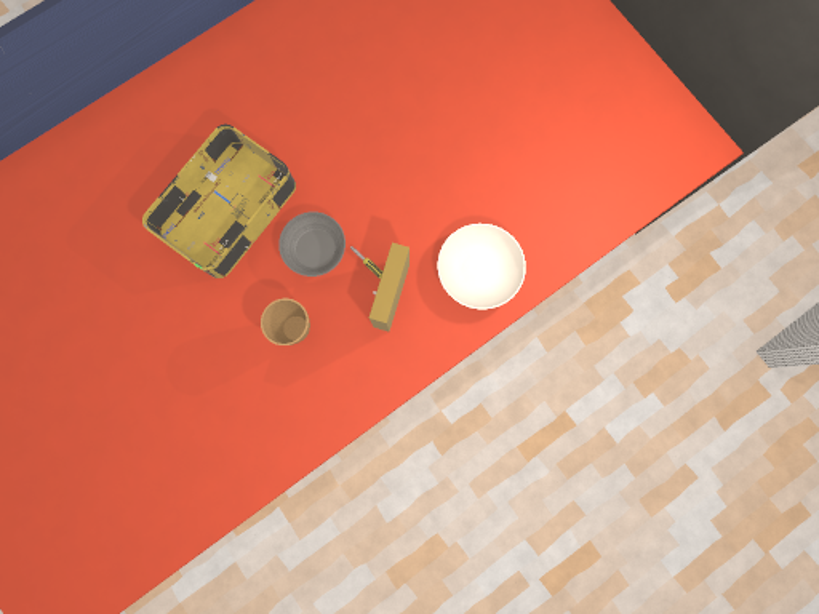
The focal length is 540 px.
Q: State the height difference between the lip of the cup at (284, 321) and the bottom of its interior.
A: 104 millimeters
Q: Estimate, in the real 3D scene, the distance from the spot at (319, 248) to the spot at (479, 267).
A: 352 millimeters
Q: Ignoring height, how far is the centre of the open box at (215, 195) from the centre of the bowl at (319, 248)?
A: 218 millimeters
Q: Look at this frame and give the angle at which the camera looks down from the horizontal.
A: 81 degrees
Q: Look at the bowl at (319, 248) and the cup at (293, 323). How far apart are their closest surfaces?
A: 70 millimeters
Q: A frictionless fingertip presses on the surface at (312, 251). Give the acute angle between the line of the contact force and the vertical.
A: 0 degrees
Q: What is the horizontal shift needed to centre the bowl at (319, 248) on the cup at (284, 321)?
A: 179 millimeters
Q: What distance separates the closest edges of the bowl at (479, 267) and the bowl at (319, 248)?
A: 198 millimeters
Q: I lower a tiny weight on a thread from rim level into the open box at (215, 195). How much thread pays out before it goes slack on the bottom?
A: 78 millimeters
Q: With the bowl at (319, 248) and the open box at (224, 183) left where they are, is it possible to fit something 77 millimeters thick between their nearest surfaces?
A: no
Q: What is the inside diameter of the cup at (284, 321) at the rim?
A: 85 millimeters
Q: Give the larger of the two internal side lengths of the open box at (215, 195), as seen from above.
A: 272 millimeters
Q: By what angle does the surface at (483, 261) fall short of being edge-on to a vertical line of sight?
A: 89 degrees
